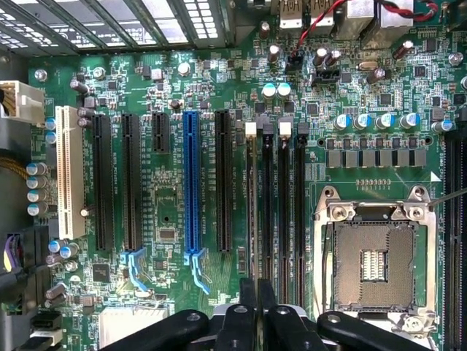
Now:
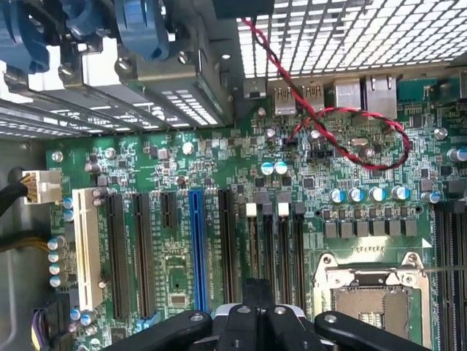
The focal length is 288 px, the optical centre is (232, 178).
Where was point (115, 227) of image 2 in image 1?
[101, 150]
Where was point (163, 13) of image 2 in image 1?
out of view
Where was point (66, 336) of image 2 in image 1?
[43, 267]
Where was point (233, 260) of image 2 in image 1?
[229, 191]
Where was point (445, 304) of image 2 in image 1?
[452, 240]
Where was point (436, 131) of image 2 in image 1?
[451, 56]
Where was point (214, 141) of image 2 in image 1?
[212, 62]
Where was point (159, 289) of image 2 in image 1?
[147, 222]
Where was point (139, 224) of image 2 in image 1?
[128, 148]
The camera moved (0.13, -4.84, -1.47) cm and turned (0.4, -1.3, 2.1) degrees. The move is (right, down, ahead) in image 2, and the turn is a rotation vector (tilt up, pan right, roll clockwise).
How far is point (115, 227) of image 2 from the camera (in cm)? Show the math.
Same point in image 1: (101, 150)
Lens distortion: small
Corrected for the turn = (101, 150) rotated by (-0.4, 1.3, -2.1) degrees = (108, 157)
Disparity in y = 157 − 227 = -70 px
Pixels from centre = 157 − 178 = -21 px
Depth = (focal length × move down − pixels from centre × move ahead) ÷ disparity = (288 × (-4.84) − (-21) × (-1.47)) ÷ (-70) = (-1393.92 − 30.87) ÷ (-70) = -1424.79 ÷ (-70) = 20.4 cm
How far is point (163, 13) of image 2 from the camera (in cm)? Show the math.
Same point in image 1: out of view, so can't triangulate
Depth ≈ 8.6 cm
